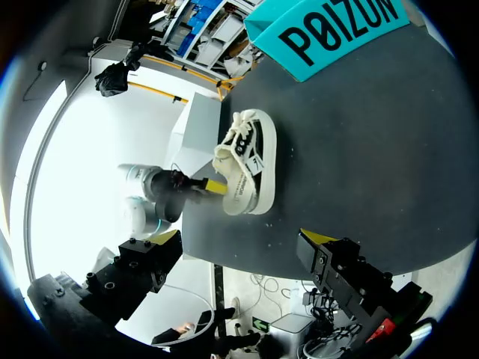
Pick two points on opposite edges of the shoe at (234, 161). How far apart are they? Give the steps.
Physical span: about 13.7 cm
Edges: (212, 161), (275, 163)
Span in pixels = sqrt((275 - 212)^2 + (163 - 161)^2) = 63 px
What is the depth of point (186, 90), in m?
1.928
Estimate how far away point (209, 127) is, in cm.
60.9
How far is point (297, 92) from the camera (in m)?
0.316
